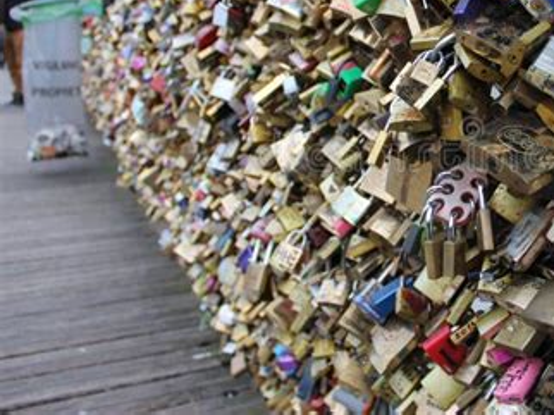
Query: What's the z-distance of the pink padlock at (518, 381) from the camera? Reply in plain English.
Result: Looks like 30.0in.
